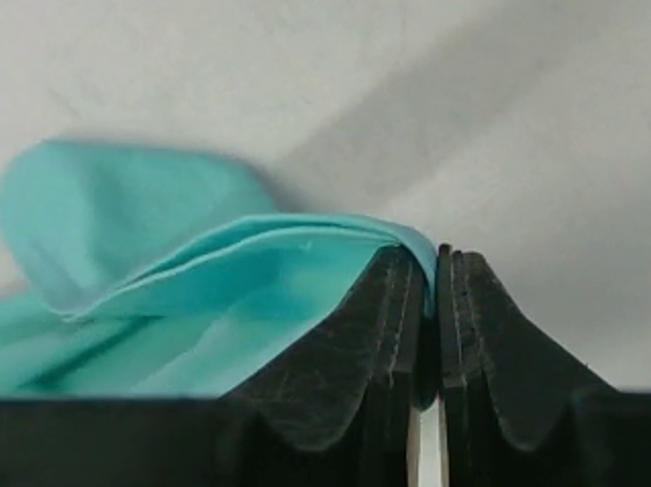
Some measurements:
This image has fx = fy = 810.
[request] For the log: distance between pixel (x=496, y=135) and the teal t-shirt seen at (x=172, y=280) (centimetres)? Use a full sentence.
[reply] The Euclidean distance from pixel (x=496, y=135) to the teal t-shirt seen at (x=172, y=280) measures 18.7 cm.
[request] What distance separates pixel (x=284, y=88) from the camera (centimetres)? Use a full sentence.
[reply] The estimated depth of pixel (x=284, y=88) from the camera is 45.0 cm.
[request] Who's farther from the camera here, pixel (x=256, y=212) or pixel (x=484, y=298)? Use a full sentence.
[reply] Comparing pixel (x=484, y=298) and pixel (x=256, y=212), the more distant object is pixel (x=256, y=212).
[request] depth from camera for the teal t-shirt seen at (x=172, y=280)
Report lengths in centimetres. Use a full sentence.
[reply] From where the picture was taken, the teal t-shirt seen at (x=172, y=280) is about 44.0 cm away.
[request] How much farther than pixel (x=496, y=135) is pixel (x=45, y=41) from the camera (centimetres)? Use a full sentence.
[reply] Seen from the camera, pixel (x=45, y=41) lies further off than pixel (x=496, y=135) by about 8.5 cm.
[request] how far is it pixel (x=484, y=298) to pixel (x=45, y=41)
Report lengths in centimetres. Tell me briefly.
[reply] distance from pixel (x=484, y=298) to pixel (x=45, y=41) is roughly 45.0 cm
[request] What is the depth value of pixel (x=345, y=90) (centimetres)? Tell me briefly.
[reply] Pixel (x=345, y=90) lies at roughly 43.9 cm from the camera.
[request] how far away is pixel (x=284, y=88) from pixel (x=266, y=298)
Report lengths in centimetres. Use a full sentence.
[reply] In the real scene, pixel (x=266, y=298) and pixel (x=284, y=88) are separated by 11.6 cm, point to point.
